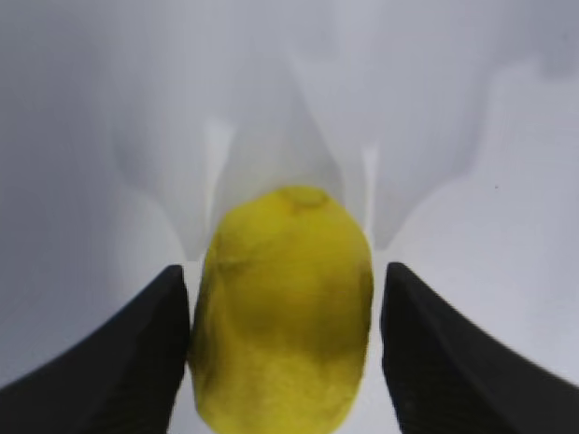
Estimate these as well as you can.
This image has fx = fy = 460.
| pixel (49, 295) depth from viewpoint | 144 mm |
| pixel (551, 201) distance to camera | 144 mm |
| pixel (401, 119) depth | 134 mm |
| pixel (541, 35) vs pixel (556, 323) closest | Pixel (541, 35) |
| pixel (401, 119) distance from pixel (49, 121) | 102 mm |
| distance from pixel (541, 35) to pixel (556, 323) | 92 mm |
